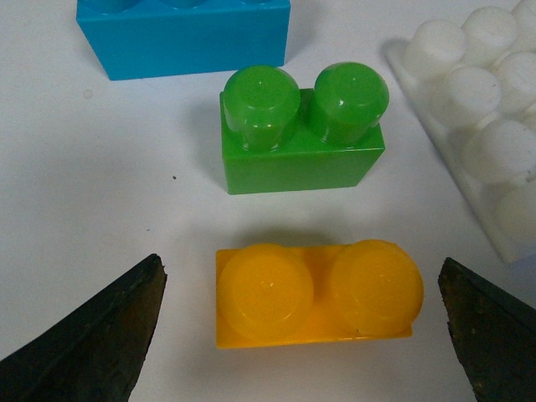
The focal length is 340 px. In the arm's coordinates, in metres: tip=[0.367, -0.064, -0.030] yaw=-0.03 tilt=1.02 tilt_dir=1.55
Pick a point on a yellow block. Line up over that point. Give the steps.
Yellow block: at (318, 292)
Going straight down, the gripper lands at: (300, 266)
Gap right in the picture: about 0.006 m
Gap up in the picture: about -0.007 m
Picture right, in the arm's axes = (cos(yaw), sin(yaw)) = (cos(-0.03), sin(-0.03)) = (1.000, -0.030)
Picture up, in the arm's axes = (-sin(yaw), cos(yaw)) = (0.030, 1.000)
Move = gap right * picture right + gap up * picture up = 0.006 * (1.000, -0.030) + (-0.007) * (0.030, 1.000) = (0.006, -0.007) m
Goal = tip + move = (0.367, -0.064) + (0.006, -0.007) = (0.373, -0.071) m
Length of the move = sqrt(0.006^2 + (-0.007)^2) = 0.009 m
Already lined up (within 0.02 m)? 0.009 < 0.02, so yes
